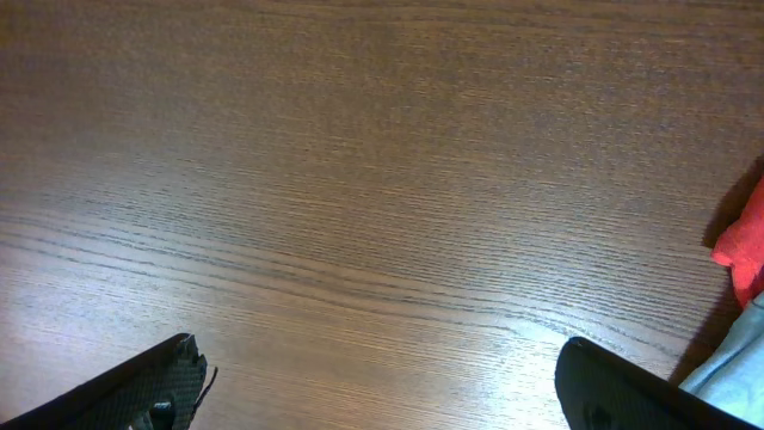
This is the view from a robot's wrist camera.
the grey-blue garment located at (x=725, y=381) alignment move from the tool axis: Right by 7.5 inches, down by 4.0 inches
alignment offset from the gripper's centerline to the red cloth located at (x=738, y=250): Right by 7.1 inches, down by 1.0 inches
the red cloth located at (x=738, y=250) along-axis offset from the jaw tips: 3.8 inches
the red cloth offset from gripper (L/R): Right by 7.1 inches
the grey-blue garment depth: 8.3 inches
